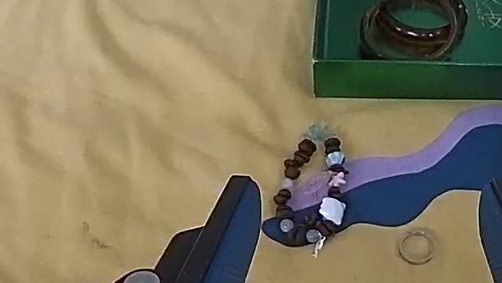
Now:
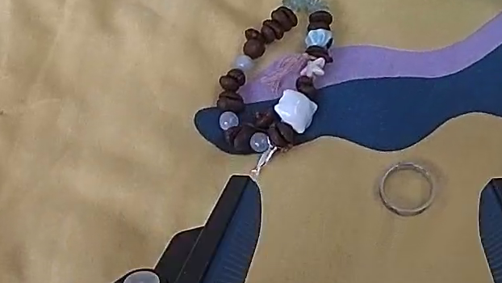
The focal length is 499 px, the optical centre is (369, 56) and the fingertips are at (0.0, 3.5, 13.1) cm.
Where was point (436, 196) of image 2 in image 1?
[437, 249]
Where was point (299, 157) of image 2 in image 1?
[341, 240]
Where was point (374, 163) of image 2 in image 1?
[392, 235]
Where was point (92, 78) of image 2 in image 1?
[172, 210]
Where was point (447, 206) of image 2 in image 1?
[446, 253]
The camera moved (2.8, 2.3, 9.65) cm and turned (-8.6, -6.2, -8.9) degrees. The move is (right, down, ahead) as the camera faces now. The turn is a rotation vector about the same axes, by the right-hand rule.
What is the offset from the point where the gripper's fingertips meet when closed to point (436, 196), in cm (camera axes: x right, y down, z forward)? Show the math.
Match in image 1: (437, 249)
Lens distortion: noticeable, but triangulation still works here
Corrected for the turn = (437, 249) rotated by (8.6, 6.2, 8.9) degrees = (464, 182)
Parallax in x = 464 - 436 = 28 px
Pixels from centre = 464 - 369 = 95 px
Depth = (focal length * move right - pixels from centre * move ahead) / parallax = (499 * 2.8 - 95 * 9.65) / 28 = (1397.2 - 916.75) / 28 = 480.45 / 28 = 17.2 cm
Right of the camera: about 2.4 cm
Down from the camera: about 5.0 cm
From the fingertips = (right, down, depth) - fingertips = (2.4, 5.0, 17.2) - (0.0, 3.5, 13.1) = (2.4, 1.5, 4.1) cm
If I closed now, would that point be between the fingertips? no
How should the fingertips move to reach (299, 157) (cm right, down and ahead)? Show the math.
Match in image 1: (341, 240)
Lens distortion: small
Corrected for the turn = (341, 240) rotated by (8.6, 6.2, 8.9) degrees = (374, 157)
Parallax in x = 374 - 299 = 75 px
Pixels from centre = 374 - 369 = 5 px
Depth = (focal length * move right - pixels from centre * move ahead) / parallax = (499 * 2.8 - 5 * 9.65) / 75 = (1397.2 - 48.25) / 75 = 1348.95 / 75 = 18.0 cm
Right of the camera = (x - centre x) * depth / focal length = (299 - 369) * 18.0 / 499 = -2.5 cm
Down from the camera = (y - centre y) * depth / focal length = (157 - 56) * 18.0 / 499 = 3.6 cm
From the fingertips = (right, down, depth) - fingertips = (-2.5, 3.6, 18.0) - (0.0, 3.5, 13.1) = (-2.5, 0.1, 4.9) cm
If I closed now, would that point be between the fingertips? no
